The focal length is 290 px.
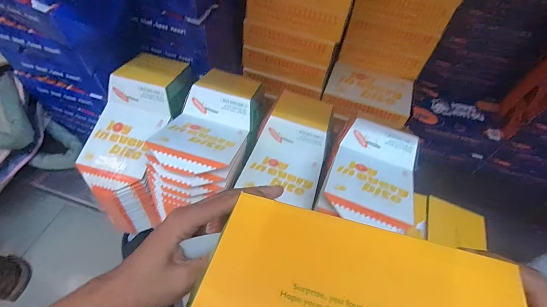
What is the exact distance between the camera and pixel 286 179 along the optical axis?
1.375ft

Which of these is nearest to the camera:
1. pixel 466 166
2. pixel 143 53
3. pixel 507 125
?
pixel 143 53

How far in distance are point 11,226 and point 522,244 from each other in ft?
3.65

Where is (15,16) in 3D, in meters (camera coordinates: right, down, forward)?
(-0.343, -0.183, 0.393)

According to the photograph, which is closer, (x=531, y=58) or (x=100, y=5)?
(x=100, y=5)

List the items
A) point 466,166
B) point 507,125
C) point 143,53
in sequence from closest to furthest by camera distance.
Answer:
point 143,53 → point 507,125 → point 466,166

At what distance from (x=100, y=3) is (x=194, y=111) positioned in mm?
204

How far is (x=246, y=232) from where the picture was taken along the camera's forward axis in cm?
18.1

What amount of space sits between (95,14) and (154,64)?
0.365 ft

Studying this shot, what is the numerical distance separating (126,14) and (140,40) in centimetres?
4.5

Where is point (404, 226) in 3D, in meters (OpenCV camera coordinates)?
(0.146, 0.082, 0.328)

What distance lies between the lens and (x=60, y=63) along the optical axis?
44.7 centimetres

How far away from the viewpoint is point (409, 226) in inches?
12.86

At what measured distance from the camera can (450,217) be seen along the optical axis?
1.723ft

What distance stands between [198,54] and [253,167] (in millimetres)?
220

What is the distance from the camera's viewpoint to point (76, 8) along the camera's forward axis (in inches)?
16.29

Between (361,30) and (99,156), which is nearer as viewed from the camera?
(99,156)

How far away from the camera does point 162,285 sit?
0.675 feet

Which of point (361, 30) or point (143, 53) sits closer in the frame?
point (143, 53)

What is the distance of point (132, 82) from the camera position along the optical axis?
448mm

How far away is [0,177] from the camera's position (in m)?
0.53

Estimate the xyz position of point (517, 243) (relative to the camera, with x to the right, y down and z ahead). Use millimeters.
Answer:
(589, 219, 712)

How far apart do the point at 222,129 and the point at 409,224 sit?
0.891ft
